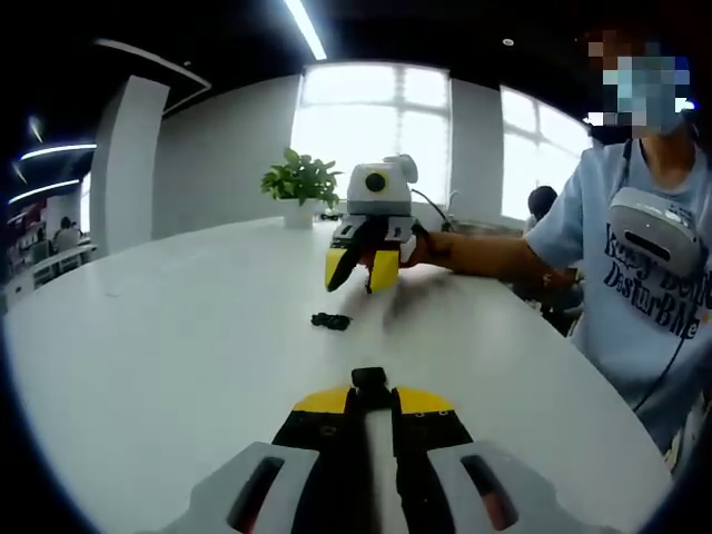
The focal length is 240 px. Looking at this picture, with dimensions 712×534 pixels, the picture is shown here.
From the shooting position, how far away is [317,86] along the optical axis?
1.88 m

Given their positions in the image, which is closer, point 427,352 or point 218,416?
point 218,416

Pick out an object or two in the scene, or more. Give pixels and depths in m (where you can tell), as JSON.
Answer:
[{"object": "potted plant", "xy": [298, 184], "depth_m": 0.895}, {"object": "white table", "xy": [166, 356]}, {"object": "light blue shirt", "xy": [630, 315]}]

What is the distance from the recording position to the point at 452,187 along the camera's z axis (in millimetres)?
2035

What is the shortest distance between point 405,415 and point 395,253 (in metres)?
0.16

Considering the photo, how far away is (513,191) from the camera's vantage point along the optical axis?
1.99m

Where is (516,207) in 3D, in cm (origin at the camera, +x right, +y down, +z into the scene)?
(158.3, -72.9, 202.7)

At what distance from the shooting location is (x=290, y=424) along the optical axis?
7.3 centimetres

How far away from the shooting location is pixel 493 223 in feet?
6.84

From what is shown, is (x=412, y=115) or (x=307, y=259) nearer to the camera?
(x=307, y=259)

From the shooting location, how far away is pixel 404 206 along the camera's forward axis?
0.27 m

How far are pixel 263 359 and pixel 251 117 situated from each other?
2742 millimetres

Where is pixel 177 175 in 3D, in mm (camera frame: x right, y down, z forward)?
(-2297, -1243, 1988)

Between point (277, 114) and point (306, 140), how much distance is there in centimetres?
47.1

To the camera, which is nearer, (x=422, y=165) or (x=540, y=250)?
(x=540, y=250)

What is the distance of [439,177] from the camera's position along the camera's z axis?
6.850ft

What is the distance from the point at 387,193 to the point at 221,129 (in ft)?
9.15

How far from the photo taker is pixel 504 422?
0.10 metres
